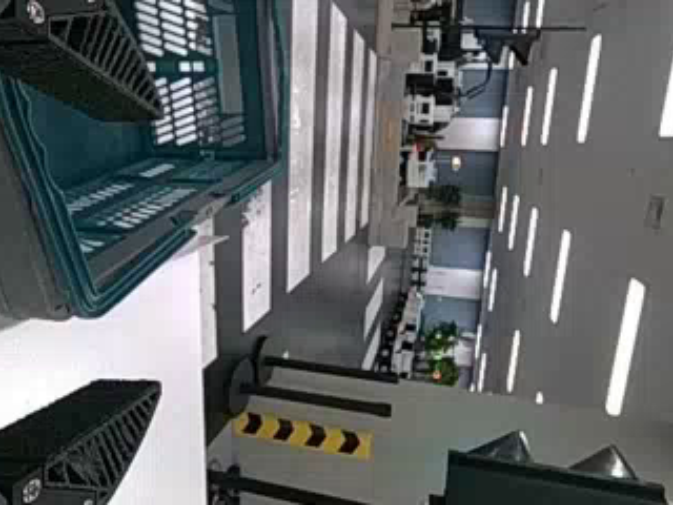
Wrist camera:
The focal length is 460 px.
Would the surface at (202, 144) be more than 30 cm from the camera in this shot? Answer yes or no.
yes
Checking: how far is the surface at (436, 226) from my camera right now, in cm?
Roughly 1278.1 cm.
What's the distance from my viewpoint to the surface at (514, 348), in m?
Roughly 8.554 m from the viewpoint.
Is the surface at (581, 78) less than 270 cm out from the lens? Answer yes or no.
no
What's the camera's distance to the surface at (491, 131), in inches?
The surface at (491, 131) sits about 477.1 in away.
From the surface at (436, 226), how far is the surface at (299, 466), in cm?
Somewhere around 1082.6 cm.
